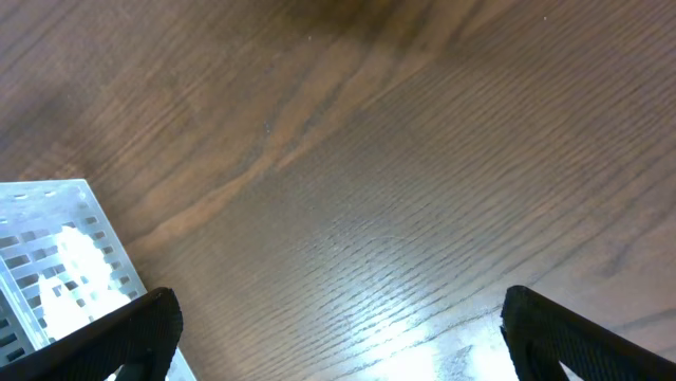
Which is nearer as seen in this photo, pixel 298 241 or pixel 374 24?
pixel 374 24

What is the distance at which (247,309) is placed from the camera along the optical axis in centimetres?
26.9

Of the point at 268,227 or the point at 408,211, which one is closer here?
the point at 408,211

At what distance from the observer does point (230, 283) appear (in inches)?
10.57

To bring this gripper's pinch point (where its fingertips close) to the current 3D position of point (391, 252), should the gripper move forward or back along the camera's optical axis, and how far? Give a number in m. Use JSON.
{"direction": "forward", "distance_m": 0.146}

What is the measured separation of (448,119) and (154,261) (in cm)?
25.1

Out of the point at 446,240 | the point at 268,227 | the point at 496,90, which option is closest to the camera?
the point at 496,90

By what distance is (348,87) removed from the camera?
0.752ft

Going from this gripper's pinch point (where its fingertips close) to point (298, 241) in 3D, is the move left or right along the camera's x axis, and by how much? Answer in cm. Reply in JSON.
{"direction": "left", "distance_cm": 2.7}

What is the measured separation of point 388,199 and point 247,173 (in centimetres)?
10.3

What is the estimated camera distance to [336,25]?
224 millimetres

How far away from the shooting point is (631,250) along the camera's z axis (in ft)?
0.698

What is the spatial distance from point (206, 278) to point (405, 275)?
0.155m

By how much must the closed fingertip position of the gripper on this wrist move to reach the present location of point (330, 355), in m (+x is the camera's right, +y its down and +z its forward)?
(-0.004, 0.092, 0.167)

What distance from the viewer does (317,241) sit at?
0.250 metres

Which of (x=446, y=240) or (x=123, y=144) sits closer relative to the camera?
(x=446, y=240)

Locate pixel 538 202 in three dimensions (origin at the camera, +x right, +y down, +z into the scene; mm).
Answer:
(130, 9, 219)

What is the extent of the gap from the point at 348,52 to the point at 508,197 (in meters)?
0.141

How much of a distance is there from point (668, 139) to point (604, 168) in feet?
0.117

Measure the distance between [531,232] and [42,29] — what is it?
38.9 cm

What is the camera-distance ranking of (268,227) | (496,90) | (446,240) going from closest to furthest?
(496,90)
(446,240)
(268,227)

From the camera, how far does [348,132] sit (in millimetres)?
234

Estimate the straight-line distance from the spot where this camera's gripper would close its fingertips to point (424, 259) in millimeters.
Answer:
156

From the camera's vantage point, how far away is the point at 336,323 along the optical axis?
257 millimetres

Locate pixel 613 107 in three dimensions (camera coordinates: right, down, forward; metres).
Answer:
(0.166, -0.049, 0.203)

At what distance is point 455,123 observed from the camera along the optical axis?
0.723ft

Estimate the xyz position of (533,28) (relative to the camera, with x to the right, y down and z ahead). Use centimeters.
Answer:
(11.9, -9.6, 20.4)
